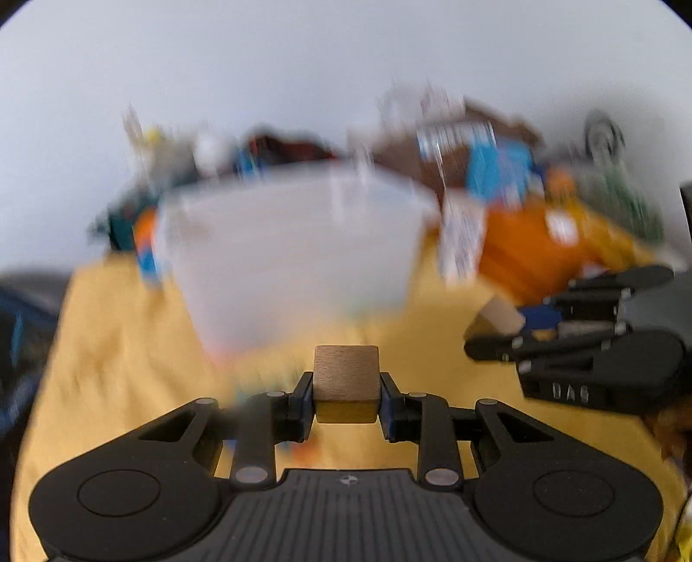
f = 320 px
Query: how much behind the spot at 397,276 is the spot at 556,119
Result: 10.0 inches.
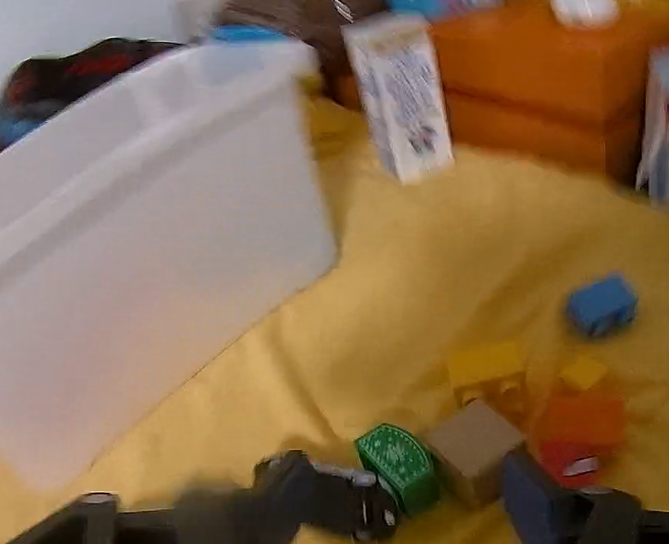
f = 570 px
Query: how much behind the spot at 42,233 is the spot at 175,143
Result: 1.4 inches.
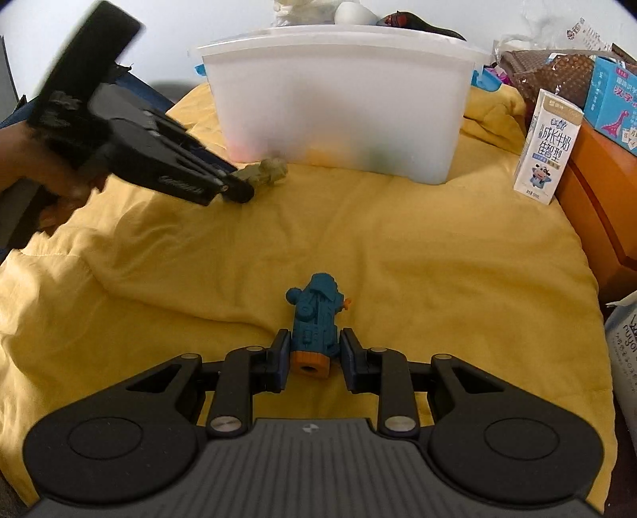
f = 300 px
Query: how much behind the spot at 526,195 is the spot at 128,75
Result: 9.8 inches.
